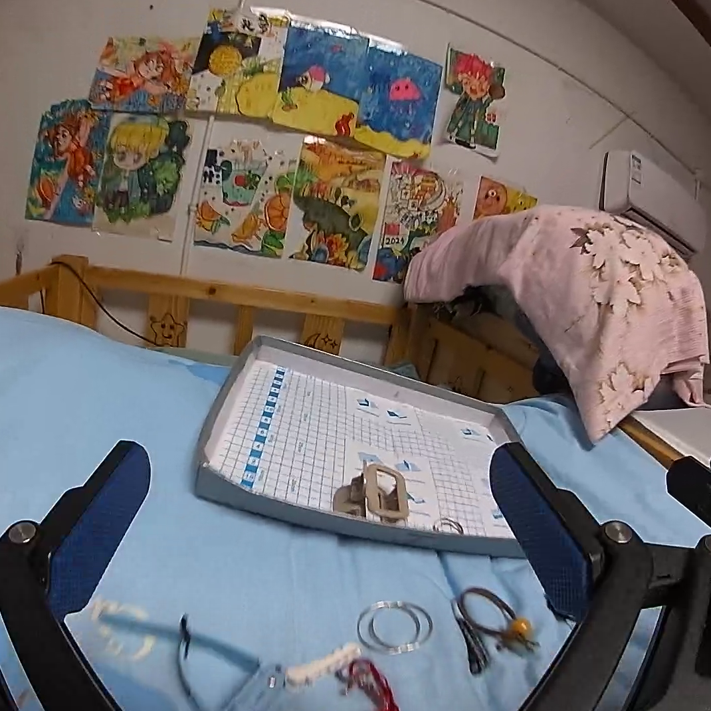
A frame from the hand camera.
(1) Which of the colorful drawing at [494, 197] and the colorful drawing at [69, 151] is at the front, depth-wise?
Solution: The colorful drawing at [69, 151].
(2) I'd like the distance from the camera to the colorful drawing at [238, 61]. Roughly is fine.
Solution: 0.98 meters.
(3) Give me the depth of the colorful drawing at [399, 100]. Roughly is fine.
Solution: 1.10 meters.
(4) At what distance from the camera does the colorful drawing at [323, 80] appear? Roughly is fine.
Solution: 1.05 meters.
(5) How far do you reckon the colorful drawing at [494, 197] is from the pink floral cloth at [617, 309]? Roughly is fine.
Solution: 0.86 meters.
